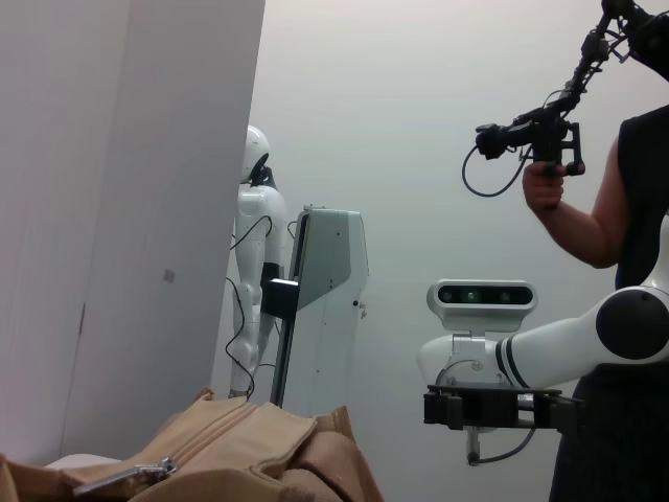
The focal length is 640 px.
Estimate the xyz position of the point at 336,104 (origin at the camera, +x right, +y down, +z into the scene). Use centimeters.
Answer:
(3.9, -67.3, 286.5)

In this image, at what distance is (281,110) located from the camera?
2890mm

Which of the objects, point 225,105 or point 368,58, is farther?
point 368,58

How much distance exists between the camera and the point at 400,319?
2.84 metres

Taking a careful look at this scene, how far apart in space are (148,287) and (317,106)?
1943 millimetres

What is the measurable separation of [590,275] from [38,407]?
8.018ft

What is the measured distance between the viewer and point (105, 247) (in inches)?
37.97

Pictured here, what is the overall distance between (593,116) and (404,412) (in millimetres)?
1503

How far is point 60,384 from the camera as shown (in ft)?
2.99

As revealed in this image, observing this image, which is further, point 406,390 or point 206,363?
point 406,390

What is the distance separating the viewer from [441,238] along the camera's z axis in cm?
282.5

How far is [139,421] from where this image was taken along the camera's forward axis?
43.79 inches

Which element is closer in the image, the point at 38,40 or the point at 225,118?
the point at 38,40

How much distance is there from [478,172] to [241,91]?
5.637 feet

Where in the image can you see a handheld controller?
(533, 135)

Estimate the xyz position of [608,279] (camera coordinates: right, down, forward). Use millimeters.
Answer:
(1213, 112, 2767)

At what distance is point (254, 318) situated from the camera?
2.25 metres

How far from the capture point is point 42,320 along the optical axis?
0.85 meters
